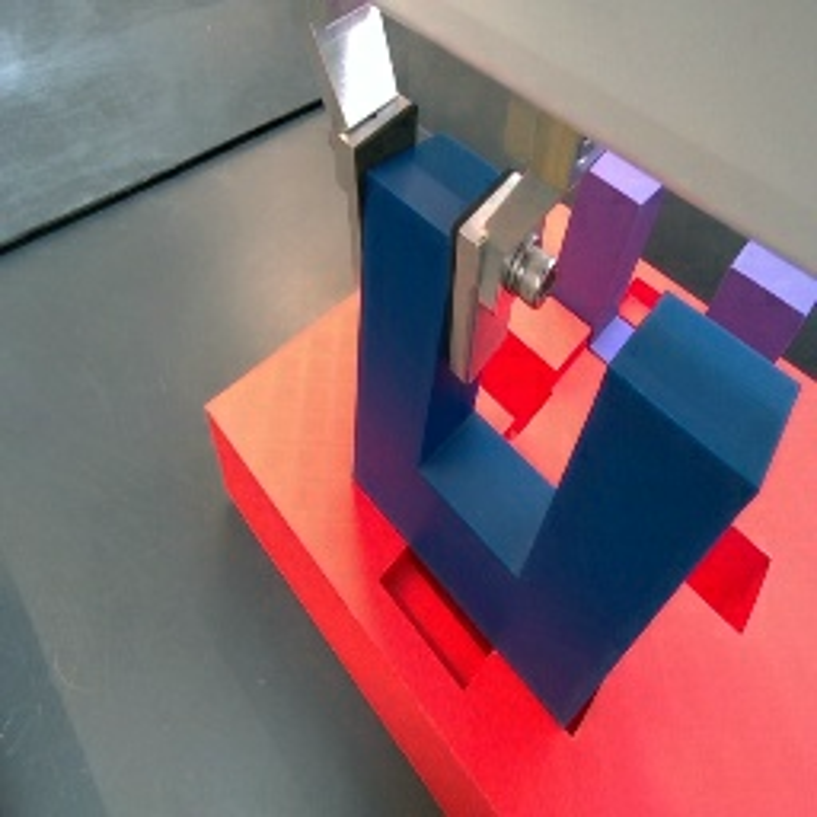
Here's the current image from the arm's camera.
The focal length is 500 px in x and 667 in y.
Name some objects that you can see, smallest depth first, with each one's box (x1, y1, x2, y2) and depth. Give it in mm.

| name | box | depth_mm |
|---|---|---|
| red board with slots | [207, 300, 817, 817] | 165 |
| purple block | [708, 243, 817, 361] | 194 |
| purple block | [552, 153, 661, 335] | 223 |
| purple block | [590, 316, 635, 364] | 271 |

